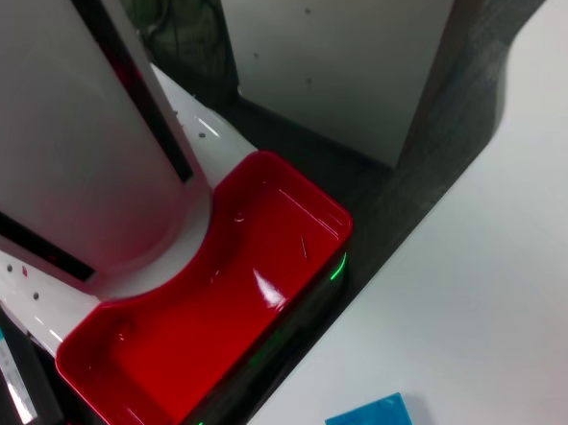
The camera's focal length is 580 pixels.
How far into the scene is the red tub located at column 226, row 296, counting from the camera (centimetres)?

74.2 cm.

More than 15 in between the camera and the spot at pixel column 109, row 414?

Yes.

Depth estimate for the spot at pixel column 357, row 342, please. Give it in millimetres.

243 mm.

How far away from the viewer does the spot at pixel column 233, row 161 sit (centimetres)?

79.8 cm.

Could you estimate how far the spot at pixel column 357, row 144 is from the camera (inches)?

39.9 in.

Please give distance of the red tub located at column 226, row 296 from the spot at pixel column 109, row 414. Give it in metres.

0.192 m.

